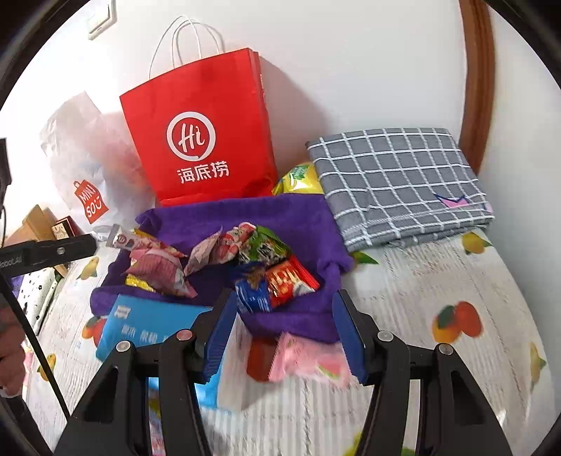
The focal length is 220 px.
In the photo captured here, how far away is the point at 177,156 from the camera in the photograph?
12.09 inches

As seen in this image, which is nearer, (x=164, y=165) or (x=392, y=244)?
(x=392, y=244)

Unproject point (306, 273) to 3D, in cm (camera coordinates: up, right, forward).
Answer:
(-3.8, 2.3, 23.8)

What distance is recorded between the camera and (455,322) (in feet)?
0.584

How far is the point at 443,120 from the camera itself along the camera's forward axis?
33.5cm

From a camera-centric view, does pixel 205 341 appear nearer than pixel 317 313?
Yes

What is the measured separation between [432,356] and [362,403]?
13.2 cm

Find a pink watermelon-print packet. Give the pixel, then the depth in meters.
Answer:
[308,361], 0.161 meters

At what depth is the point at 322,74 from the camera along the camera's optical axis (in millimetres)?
306

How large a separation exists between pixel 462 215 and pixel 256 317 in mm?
348

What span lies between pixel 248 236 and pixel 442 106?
1.616ft

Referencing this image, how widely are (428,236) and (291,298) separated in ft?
0.712

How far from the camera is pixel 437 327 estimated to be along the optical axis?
0.595 feet

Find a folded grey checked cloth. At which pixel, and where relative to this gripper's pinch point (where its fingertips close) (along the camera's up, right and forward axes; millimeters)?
(399, 182), offset (130, 192, 190)

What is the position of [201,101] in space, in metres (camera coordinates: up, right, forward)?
(0.197, -0.120, 0.247)

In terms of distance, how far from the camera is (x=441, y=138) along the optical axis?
1.101 feet

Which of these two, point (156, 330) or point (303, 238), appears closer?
point (156, 330)

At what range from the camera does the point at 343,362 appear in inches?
6.04

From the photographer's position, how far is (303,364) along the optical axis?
16.1cm
